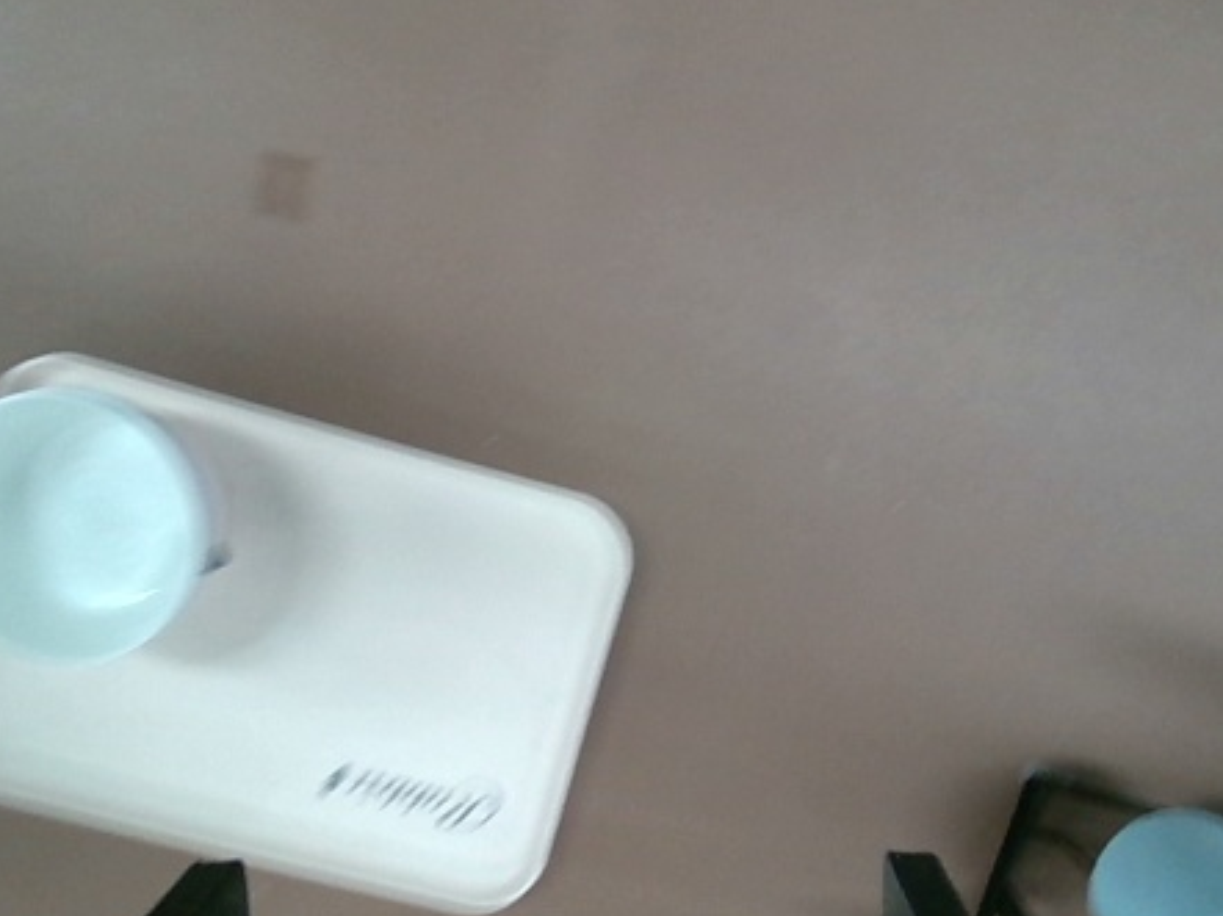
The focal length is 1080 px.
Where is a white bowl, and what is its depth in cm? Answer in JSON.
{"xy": [56, 507], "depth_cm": 48.6}
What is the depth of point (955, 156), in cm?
50.2
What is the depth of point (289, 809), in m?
0.535
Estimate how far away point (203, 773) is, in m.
0.531
